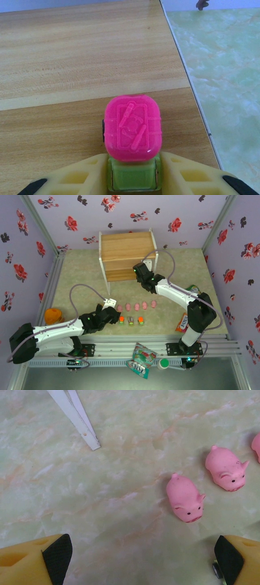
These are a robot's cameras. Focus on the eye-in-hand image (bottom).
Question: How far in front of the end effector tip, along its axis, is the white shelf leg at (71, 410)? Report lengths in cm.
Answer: Still 10.8 centimeters.

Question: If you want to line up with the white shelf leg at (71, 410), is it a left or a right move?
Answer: From what I can see, left.

